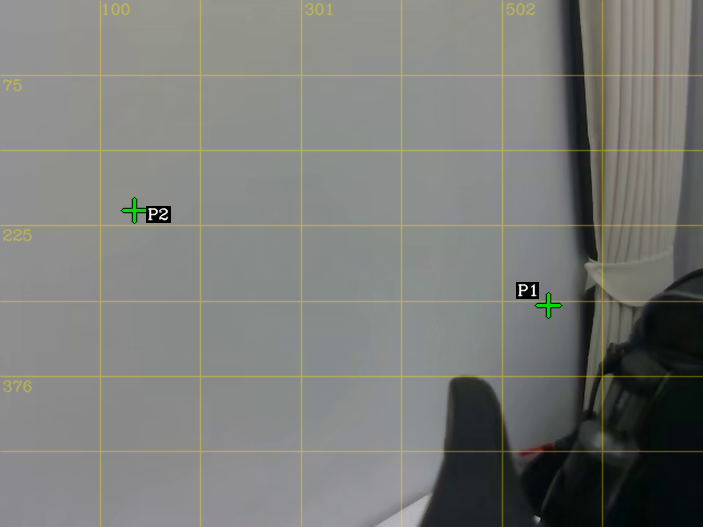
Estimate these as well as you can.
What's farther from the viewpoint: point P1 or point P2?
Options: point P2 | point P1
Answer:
point P1
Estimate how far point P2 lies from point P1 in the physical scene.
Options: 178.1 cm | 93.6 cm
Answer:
93.6 cm
